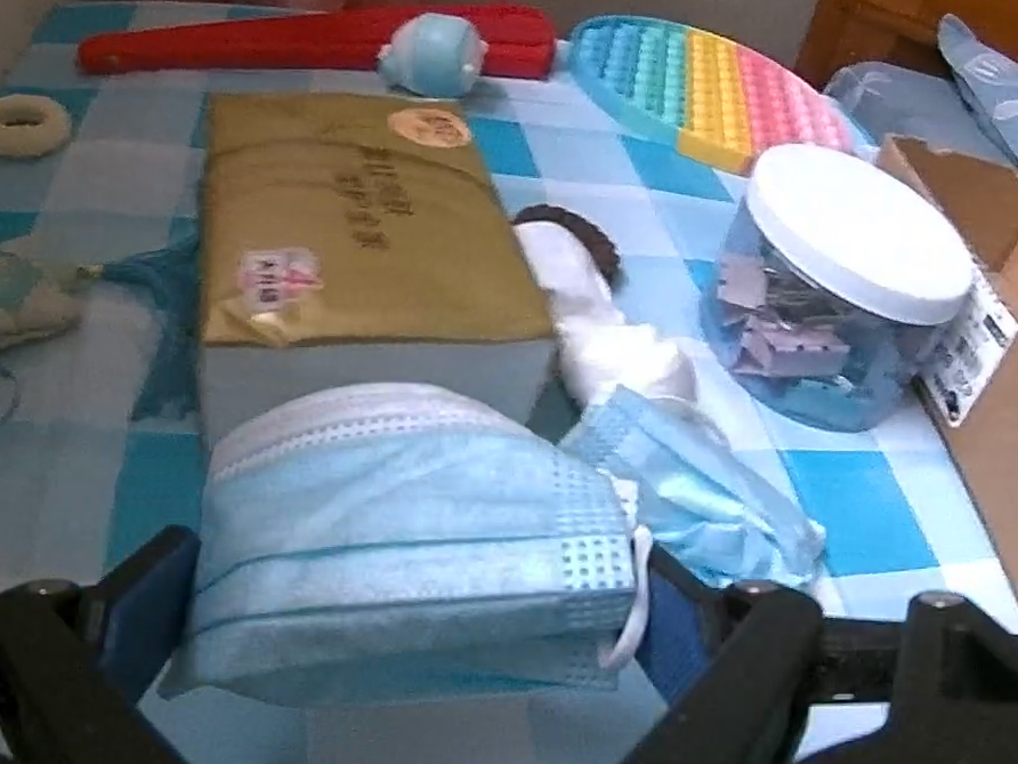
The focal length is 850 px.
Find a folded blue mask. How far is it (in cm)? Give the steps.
Pixel: (417, 546)
Edge pixels: (202, 542), (636, 521)
Apparent span = √((636 − 202)² + (542 − 521)²) = 435 px
Real span ≈ 6.8 cm
Distance = focal length × real span ÷ apparent span = 850 × 6.8 ÷ 435 = 13.3 cm
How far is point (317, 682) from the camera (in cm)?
12.0
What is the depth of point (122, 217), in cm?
32.2
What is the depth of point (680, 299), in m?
0.340
